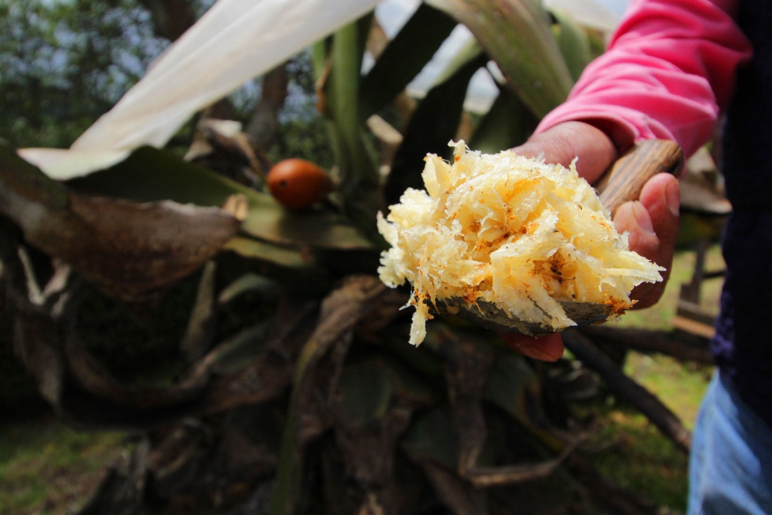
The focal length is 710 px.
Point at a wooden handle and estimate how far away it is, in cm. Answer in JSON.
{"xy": [638, 170], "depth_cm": 39.0}
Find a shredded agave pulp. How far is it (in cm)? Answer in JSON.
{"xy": [507, 240], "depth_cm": 34.3}
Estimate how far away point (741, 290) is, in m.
0.445
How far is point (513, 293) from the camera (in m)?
0.329
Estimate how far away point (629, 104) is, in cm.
42.5
